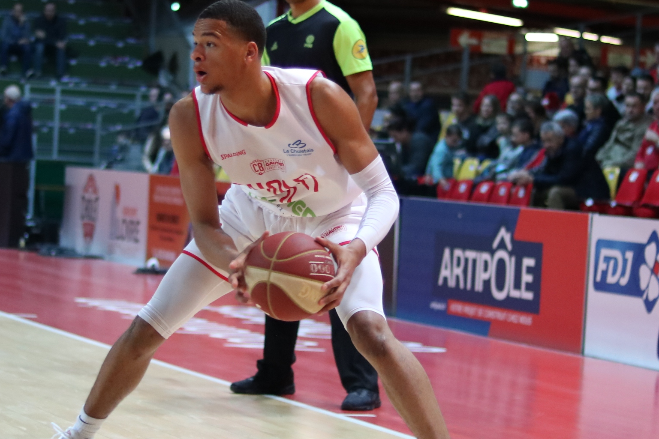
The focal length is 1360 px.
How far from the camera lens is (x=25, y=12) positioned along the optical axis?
23938 millimetres

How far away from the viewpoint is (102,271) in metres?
14.7

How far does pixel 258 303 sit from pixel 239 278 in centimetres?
10

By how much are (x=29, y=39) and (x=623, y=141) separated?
11.8 meters

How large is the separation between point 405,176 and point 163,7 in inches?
405

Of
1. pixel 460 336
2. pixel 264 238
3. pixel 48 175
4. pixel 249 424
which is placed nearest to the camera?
pixel 264 238

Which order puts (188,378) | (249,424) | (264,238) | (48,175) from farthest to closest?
(48,175) → (188,378) → (249,424) → (264,238)

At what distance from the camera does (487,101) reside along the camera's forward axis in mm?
15698

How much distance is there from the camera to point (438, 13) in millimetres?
24638

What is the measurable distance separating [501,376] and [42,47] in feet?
49.3

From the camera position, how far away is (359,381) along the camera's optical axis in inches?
280

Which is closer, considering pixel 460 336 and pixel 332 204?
pixel 332 204

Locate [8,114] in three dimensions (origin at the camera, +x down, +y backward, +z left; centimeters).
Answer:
(-141, -1827, 435)

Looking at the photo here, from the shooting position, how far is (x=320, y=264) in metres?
4.36

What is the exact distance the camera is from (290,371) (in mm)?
7310

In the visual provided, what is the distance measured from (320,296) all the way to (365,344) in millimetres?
321

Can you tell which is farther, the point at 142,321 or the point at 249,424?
the point at 249,424

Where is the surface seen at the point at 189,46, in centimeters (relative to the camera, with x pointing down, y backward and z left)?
(-285, -2222, 229)

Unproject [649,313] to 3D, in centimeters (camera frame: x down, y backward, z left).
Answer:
(66, -977, -226)

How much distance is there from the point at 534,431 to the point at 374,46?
18.2 metres

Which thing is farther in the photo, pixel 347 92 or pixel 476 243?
pixel 476 243

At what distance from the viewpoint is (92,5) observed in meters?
24.6

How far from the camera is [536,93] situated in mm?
18180
